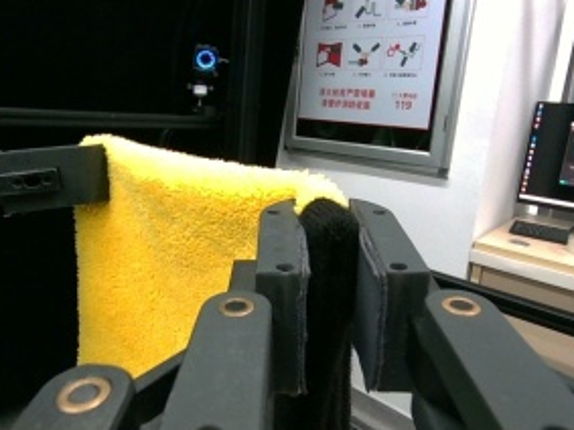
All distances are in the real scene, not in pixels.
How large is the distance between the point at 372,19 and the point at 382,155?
428mm

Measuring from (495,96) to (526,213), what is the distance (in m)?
0.595

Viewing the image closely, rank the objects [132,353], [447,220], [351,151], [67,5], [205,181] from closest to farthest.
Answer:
[205,181] → [132,353] → [67,5] → [447,220] → [351,151]

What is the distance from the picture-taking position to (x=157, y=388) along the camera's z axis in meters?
0.068

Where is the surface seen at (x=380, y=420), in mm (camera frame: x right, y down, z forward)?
(333, 735, 1576)

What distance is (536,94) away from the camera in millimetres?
1516

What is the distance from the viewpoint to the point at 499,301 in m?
0.965

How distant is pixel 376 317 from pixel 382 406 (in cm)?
165.9

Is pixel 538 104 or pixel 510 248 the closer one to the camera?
pixel 510 248

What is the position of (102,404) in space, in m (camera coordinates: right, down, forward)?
(-0.023, 0.023, 0.054)

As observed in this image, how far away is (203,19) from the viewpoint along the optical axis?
1.388 metres

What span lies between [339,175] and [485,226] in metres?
0.502

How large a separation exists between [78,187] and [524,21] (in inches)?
56.20

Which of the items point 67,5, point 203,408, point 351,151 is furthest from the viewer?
point 351,151

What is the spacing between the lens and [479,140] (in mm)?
1247

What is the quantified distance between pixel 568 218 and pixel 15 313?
1866 millimetres

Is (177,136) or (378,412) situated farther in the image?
(378,412)

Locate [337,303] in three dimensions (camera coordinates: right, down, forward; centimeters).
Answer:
(1.1, 1.9, 9.5)

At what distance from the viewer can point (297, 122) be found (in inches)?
63.97

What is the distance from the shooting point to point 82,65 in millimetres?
1140

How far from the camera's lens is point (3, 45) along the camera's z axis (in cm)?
99.1

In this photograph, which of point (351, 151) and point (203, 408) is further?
point (351, 151)

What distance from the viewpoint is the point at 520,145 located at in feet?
4.871
